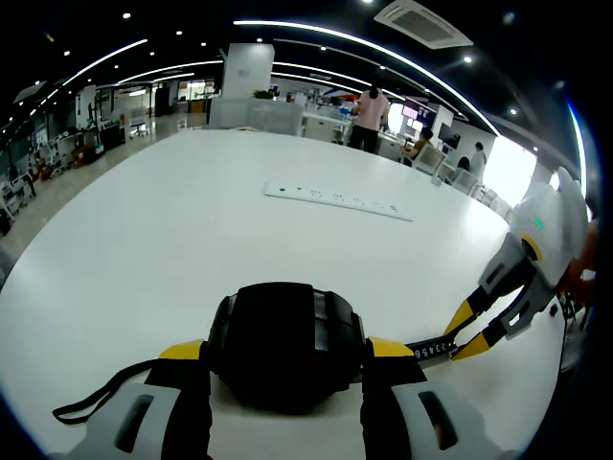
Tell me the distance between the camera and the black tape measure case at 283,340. Approx. 6.8 cm.
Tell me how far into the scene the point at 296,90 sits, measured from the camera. Approx. 486.7 cm.
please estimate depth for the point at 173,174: Approx. 34.5 cm.
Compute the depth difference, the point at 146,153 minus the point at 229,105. Approx. -33.4 cm.
